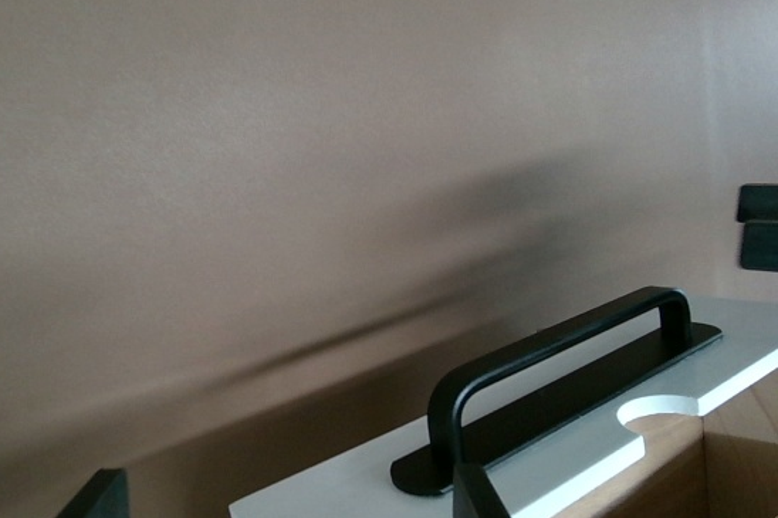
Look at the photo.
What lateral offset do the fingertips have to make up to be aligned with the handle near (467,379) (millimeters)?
right: 64 millimeters
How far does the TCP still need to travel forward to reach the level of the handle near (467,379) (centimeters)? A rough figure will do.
approximately 5 centimeters
